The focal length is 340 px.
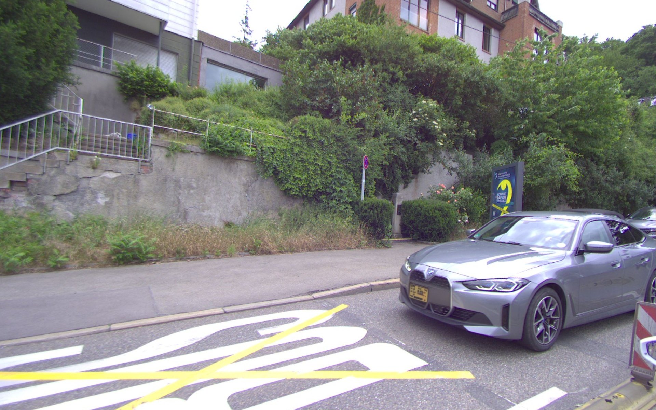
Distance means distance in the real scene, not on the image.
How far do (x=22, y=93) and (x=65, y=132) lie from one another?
6.33ft

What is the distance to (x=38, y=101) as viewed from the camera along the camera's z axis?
27.5 feet

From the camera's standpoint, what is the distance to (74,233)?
261 inches

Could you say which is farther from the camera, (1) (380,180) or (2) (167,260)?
(1) (380,180)

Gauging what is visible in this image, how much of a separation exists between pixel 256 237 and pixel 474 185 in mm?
10138

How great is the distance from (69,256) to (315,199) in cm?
671

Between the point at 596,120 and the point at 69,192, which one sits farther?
the point at 596,120

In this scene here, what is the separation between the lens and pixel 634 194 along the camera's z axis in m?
16.6

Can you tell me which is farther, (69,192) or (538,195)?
(538,195)

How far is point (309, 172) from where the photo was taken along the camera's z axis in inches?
428

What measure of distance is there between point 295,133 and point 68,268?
689 centimetres

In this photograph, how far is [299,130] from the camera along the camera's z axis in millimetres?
11009

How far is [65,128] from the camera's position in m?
10.1

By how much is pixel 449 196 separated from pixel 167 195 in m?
9.56

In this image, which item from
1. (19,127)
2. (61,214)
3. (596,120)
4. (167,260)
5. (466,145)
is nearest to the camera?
(167,260)

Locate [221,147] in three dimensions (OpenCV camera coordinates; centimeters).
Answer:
(-304, -161, 940)

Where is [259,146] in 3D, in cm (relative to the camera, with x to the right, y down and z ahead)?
(-220, -181, 1038)

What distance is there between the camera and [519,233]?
6105mm

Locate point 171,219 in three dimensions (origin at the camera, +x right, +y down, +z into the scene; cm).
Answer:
(-413, 31, 876)

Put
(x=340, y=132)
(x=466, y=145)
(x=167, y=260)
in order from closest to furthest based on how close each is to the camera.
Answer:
(x=167, y=260)
(x=340, y=132)
(x=466, y=145)

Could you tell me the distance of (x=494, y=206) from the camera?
10643 mm

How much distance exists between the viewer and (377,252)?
28.9 ft

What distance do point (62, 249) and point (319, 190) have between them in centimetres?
686
